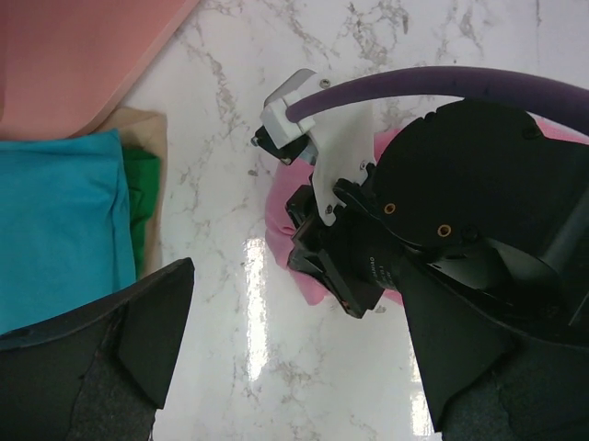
1. The spot at (290, 318) is how far from the camera?
Options: 0.235 meters | 0.364 meters
0.364 meters
2. Guess how far the spot at (148, 206) is from the lens.
Options: 1.364 meters | 2.681 meters | 0.694 meters | 0.353 meters
0.353 meters
3. The spot at (304, 33) to the spot at (406, 419), how far?
Options: 0.408 meters | 0.260 meters | 0.640 meters
0.408 meters
4. I want the one farther from the camera, the spot at (304, 33) or the spot at (321, 120).
Options: the spot at (321, 120) | the spot at (304, 33)
the spot at (304, 33)
5. In three-dimensional space, how far apart are the spot at (393, 363) and the spot at (321, 120)?
Options: 0.180 meters | 0.413 meters | 0.119 meters | 0.273 meters
0.273 meters
6. Depth estimate for the spot at (406, 419), please.
Options: 0.357 meters | 1.565 meters | 0.747 meters | 3.277 meters
0.357 meters
7. distance from camera to the spot at (284, 188)?
Options: 0.329 meters | 0.751 meters | 0.218 meters | 0.497 meters
0.329 meters
